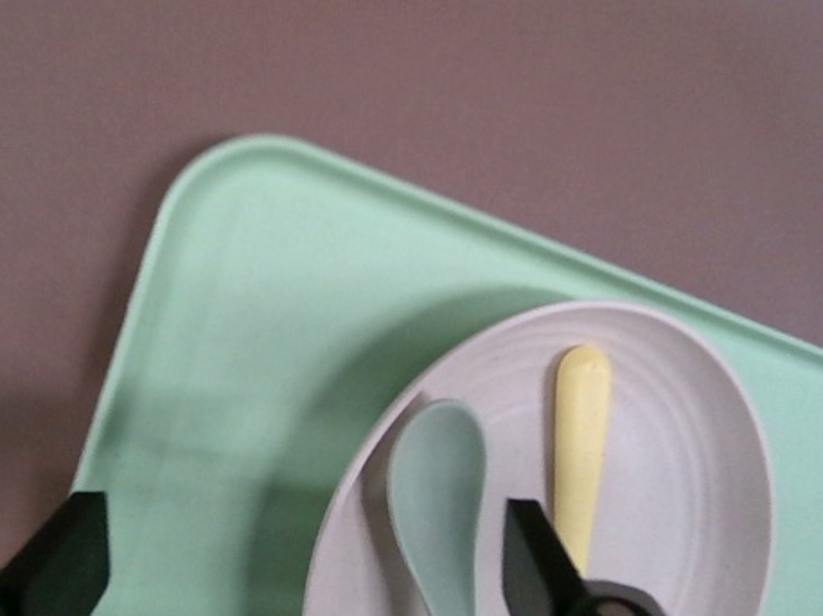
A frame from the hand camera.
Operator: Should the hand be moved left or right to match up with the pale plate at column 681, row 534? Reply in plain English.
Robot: Aligning the TCP with the pale plate at column 681, row 534 requires a shift to the right.
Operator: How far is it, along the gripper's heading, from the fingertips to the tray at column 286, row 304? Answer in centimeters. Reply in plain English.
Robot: The fingertips would come level with the tray at column 286, row 304 after a forward move of 5.8cm.
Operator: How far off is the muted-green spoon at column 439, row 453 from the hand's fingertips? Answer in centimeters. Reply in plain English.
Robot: The gap from the gripper tips to the muted-green spoon at column 439, row 453 is around 7.6cm.
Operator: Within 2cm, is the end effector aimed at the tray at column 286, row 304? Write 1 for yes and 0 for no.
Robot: 0
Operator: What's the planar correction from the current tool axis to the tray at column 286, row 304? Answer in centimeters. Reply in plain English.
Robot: The sideways and vertical offset from the gripper's axis to the tray at column 286, row 304 is 1.0cm left and 4.9cm up.
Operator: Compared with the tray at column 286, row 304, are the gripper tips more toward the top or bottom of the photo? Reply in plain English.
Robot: The gripper tips are nearer the bottom of the photo than the tray at column 286, row 304.
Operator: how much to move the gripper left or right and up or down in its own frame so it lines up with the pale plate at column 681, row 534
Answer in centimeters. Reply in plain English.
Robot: To center the pale plate at column 681, row 534 on the tool axis, the gripper moves 14.3cm right and 5.1cm down.
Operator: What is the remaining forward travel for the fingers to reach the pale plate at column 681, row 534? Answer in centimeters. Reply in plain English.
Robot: Counting only the direction the gripper points, the pale plate at column 681, row 534 is ahead of the jaw tips by 11.0cm.
